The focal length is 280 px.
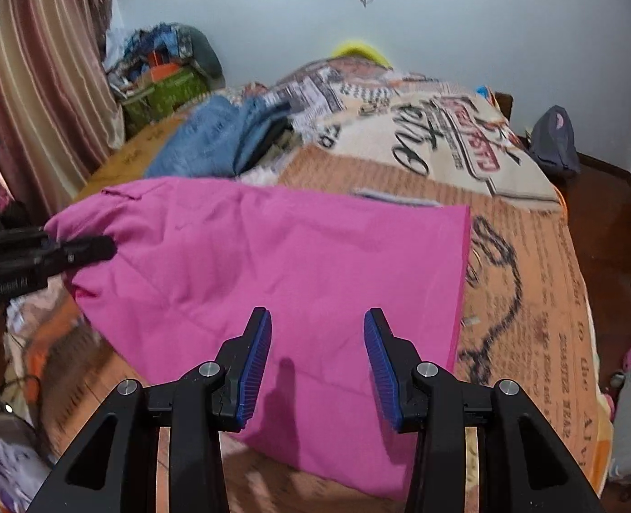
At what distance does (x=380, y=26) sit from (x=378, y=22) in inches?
0.83

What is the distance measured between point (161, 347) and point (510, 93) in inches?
71.22

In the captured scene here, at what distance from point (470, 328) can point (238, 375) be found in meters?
0.196

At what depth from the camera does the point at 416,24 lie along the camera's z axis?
1011mm

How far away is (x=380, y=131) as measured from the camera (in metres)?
0.392

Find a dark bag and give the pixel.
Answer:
(553,138)

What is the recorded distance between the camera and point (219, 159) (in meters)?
0.393

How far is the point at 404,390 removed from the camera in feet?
0.232

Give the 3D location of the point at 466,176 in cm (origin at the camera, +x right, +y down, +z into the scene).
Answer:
(21.3, -11.1, 34.4)

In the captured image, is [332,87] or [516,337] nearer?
[516,337]

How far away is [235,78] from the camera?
152.2 centimetres

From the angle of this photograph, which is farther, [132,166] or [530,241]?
[132,166]

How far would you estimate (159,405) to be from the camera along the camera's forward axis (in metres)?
0.064

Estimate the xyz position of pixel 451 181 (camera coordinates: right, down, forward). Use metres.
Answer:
(0.186, -0.102, 0.342)

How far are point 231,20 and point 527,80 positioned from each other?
176.9 centimetres

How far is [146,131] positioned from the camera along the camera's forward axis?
890 millimetres

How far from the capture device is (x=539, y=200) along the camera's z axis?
12.27 inches

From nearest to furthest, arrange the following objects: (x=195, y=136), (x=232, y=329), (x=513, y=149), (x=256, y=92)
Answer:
(x=232, y=329)
(x=513, y=149)
(x=195, y=136)
(x=256, y=92)
